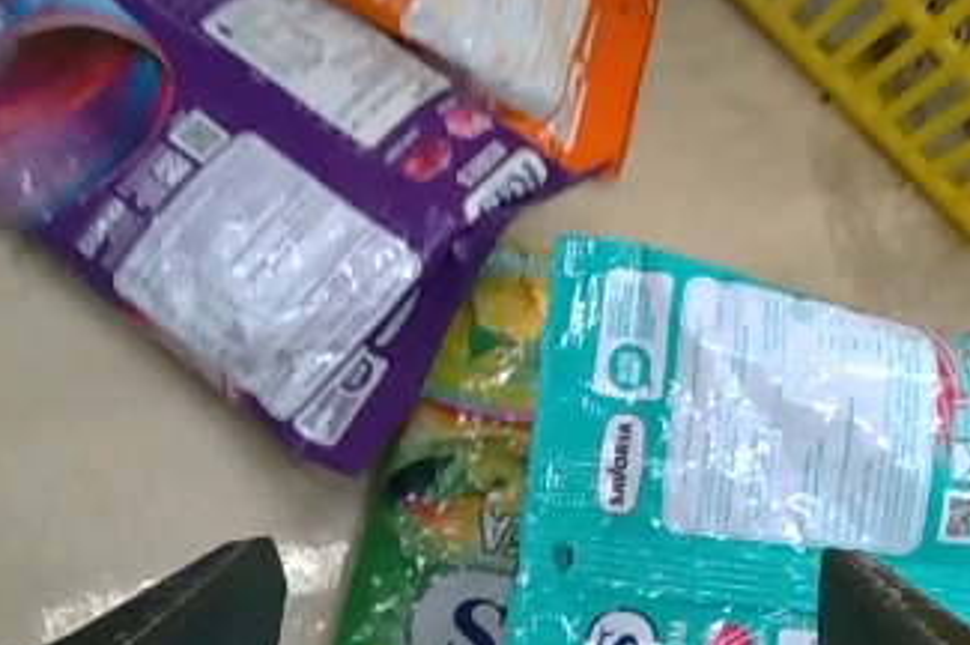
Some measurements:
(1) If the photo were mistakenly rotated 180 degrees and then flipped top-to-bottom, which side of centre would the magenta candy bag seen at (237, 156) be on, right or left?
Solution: right
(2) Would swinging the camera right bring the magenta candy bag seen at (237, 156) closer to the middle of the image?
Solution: no
